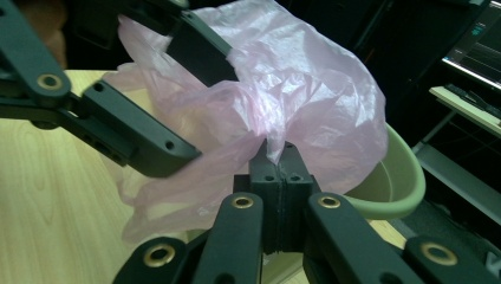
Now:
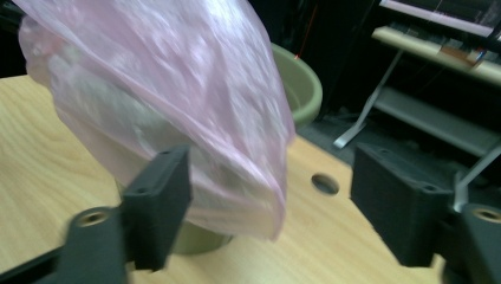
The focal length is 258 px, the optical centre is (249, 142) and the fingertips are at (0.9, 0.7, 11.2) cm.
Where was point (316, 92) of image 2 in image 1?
[418, 185]
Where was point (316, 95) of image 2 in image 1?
[418, 188]
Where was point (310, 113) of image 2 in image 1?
[407, 208]
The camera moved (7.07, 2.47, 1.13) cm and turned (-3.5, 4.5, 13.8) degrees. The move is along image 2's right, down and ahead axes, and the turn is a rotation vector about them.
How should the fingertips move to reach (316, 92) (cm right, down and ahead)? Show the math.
In image 1: (418, 185)
Lens distortion: small
Without the rotation = (418, 185) rotated by (3.5, -4.5, -13.8) degrees = (393, 130)
Disparity in x = 393 - 316 = 77 px
Pixels from centre = 393 - 249 = 144 px
Depth = (focal length * move right - pixels from centre * move ahead) / disparity = (258 * 7.07 - 144 * 1.13) / 77 = (1824.06 - 162.72) / 77 = 1661.34 / 77 = 21.6 cm
Right of the camera = (x - centre x) * depth / focal length = (316 - 249) * 21.6 / 258 = 5.6 cm
Down from the camera = (y - centre y) * depth / focal length = (92 - 142) * 21.6 / 258 = -4.2 cm
From the fingertips = (right, down, depth) - fingertips = (5.6, -4.2, 21.6) - (0.9, 0.7, 11.2) = (4.7, -4.9, 10.4) cm
Is that point where the fingertips would close? no
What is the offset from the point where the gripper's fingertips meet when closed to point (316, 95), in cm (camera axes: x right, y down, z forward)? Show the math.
In image 1: (418, 188)
Lens distortion: small
Without the rotation = (418, 188) rotated by (3.5, -4.5, -13.8) degrees = (394, 133)
Disparity in x = 394 - 316 = 78 px
Pixels from centre = 394 - 249 = 145 px
Depth = (focal length * move right - pixels from centre * move ahead) / disparity = (258 * 7.07 - 145 * 1.13) / 78 = (1824.06 - 163.85) / 78 = 1660.21 / 78 = 21.3 cm
Right of the camera = (x - centre x) * depth / focal length = (316 - 249) * 21.3 / 258 = 5.5 cm
Down from the camera = (y - centre y) * depth / focal length = (95 - 142) * 21.3 / 258 = -3.9 cm
From the fingertips = (right, down, depth) - fingertips = (5.5, -3.9, 21.3) - (0.9, 0.7, 11.2) = (4.6, -4.6, 10.1) cm
Is that point where the fingertips would close? no
